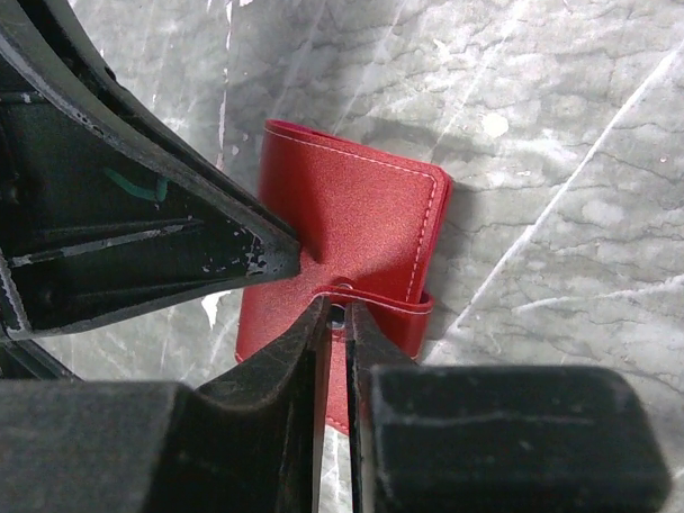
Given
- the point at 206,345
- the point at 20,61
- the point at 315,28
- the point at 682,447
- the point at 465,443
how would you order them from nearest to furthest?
1. the point at 465,443
2. the point at 20,61
3. the point at 682,447
4. the point at 315,28
5. the point at 206,345

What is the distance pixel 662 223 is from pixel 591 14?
0.191 feet

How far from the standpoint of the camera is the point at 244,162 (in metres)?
0.19

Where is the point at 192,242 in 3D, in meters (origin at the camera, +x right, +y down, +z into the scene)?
(-0.046, -0.004, 0.138)

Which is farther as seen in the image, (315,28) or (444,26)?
(315,28)

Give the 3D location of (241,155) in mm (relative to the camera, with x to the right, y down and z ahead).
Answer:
(-43, -44, 192)

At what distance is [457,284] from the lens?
0.15m

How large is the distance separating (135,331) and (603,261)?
0.828ft

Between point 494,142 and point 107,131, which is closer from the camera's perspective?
point 107,131

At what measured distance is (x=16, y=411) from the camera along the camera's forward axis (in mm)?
33

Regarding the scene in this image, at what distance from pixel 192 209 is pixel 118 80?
0.14m

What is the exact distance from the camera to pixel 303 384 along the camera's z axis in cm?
8.3

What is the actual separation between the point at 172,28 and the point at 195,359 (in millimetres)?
165

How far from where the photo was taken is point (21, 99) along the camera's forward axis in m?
0.11

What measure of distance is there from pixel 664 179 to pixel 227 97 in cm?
16.1

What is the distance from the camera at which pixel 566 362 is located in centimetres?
13.5

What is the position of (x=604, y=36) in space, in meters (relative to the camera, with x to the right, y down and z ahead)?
(0.069, -0.058, 0.112)

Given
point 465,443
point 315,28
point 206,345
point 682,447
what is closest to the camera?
point 465,443

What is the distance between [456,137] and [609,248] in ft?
0.18

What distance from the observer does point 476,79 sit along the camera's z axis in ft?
0.43

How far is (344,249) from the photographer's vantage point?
0.15m

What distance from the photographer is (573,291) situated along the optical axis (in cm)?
12.9
